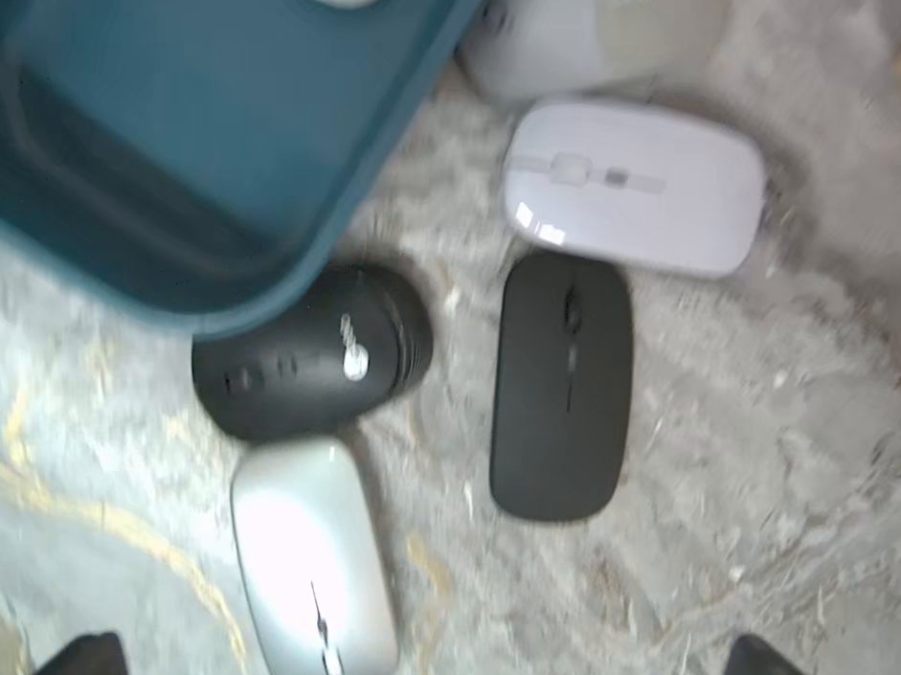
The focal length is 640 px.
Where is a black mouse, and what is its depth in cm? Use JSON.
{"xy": [565, 324], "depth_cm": 26.5}
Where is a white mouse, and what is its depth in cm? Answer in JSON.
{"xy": [635, 184], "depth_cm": 25.9}
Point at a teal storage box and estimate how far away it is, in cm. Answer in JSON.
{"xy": [92, 68], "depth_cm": 25.9}
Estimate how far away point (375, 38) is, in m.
0.267
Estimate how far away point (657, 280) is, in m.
0.288
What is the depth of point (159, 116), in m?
0.263
